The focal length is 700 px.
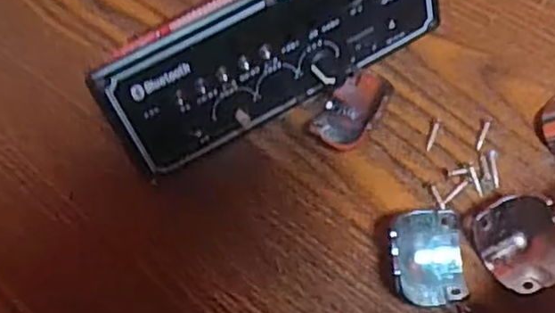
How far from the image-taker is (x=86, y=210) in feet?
0.97

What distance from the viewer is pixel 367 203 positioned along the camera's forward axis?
0.946ft

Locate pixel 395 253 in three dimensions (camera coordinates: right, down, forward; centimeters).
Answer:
(4.4, 3.6, 25.7)

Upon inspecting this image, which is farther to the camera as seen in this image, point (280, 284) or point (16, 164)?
point (16, 164)

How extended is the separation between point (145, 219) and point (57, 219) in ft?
0.12

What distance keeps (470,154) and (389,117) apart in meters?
0.04

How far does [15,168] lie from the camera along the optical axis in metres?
0.30

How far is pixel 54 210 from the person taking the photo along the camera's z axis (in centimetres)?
29.5

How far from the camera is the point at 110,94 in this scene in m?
0.26

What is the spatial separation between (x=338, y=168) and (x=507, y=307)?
8.7 cm

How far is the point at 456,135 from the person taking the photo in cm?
29.6

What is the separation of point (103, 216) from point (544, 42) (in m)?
0.21

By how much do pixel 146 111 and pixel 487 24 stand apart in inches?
6.45

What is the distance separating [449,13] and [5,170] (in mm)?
212

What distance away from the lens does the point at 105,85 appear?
25.5 centimetres

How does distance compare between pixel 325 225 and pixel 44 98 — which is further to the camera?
pixel 44 98

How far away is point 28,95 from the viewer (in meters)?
0.32

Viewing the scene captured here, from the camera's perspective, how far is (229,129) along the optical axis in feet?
0.97

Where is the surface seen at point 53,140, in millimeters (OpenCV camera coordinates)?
(-97, -7, 310)

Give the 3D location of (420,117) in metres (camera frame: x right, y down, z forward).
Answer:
(0.062, -0.017, 0.302)

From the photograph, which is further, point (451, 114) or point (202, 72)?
point (451, 114)
